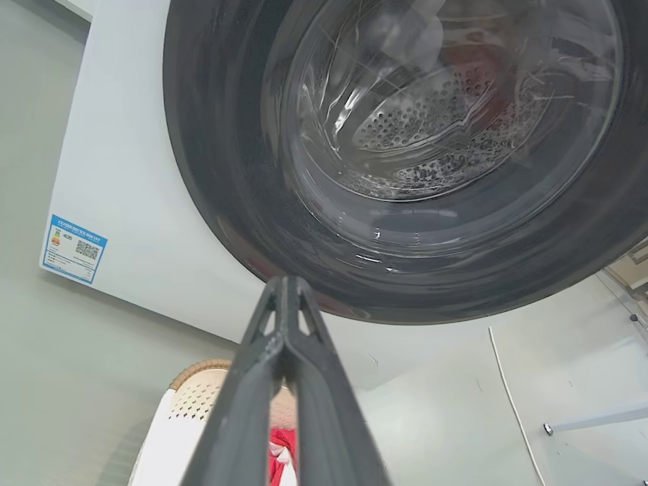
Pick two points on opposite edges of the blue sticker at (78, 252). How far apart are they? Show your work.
Physical size ≈ 7.4 cm
Endpoints: (47, 240), (100, 260)
Size in the image = √((100 - 47)² + (260 - 240)²) = 57 px
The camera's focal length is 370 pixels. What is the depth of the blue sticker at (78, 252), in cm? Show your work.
Depth = focal length × physical size / size in the image = 370 × 7.4 / 57 = 48.0 cm
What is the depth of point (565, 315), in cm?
213.7
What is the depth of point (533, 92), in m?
0.33
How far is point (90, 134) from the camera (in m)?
0.37
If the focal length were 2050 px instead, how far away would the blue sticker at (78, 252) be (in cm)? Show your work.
Depth = focal length × physical size / size in the image = 2050 × 7.4 / 57 = 266.1 cm
